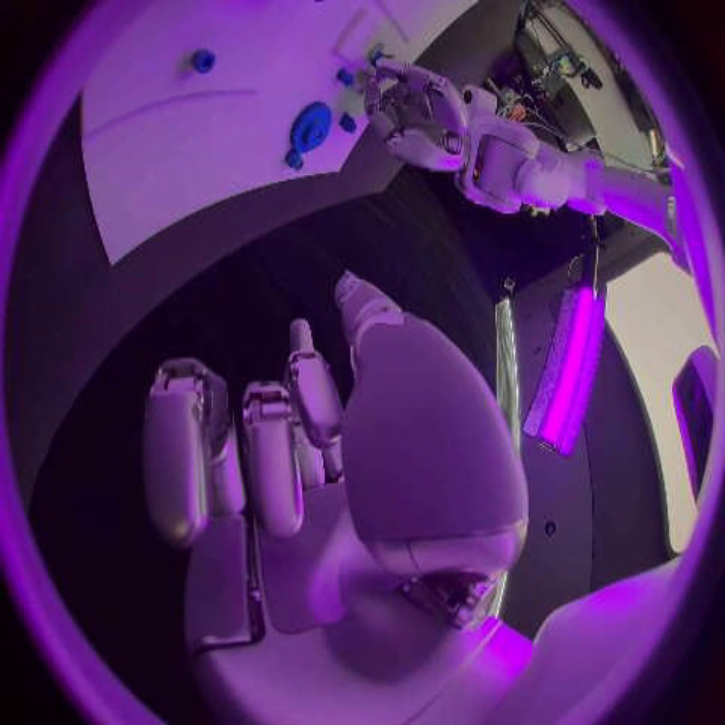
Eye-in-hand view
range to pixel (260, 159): 0.181 m.
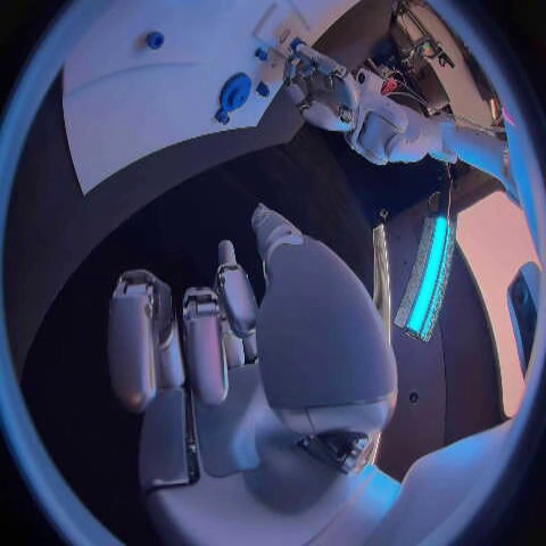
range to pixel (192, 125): 0.188 m.
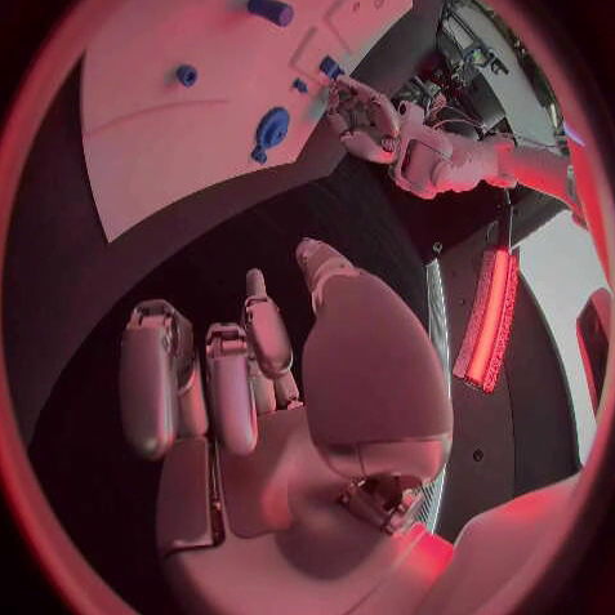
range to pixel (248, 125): 0.176 m.
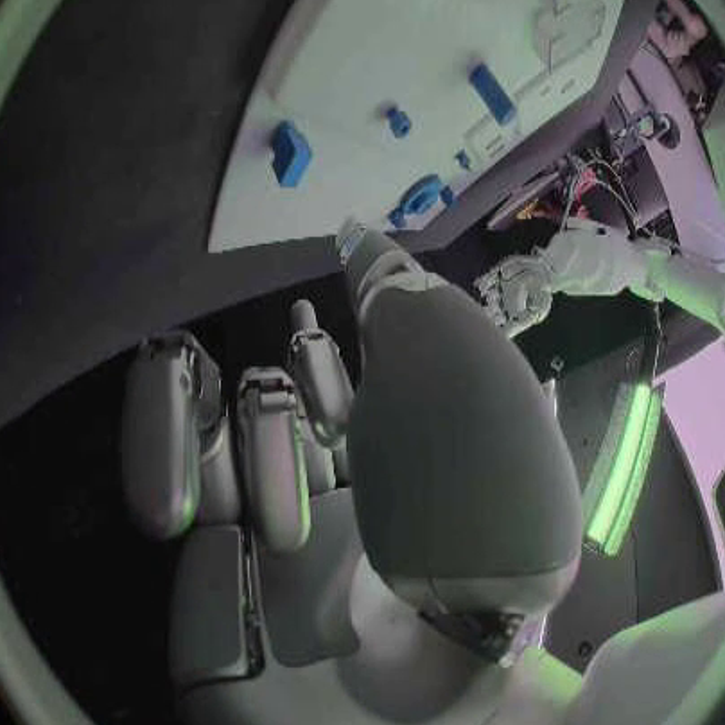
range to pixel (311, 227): 0.224 m.
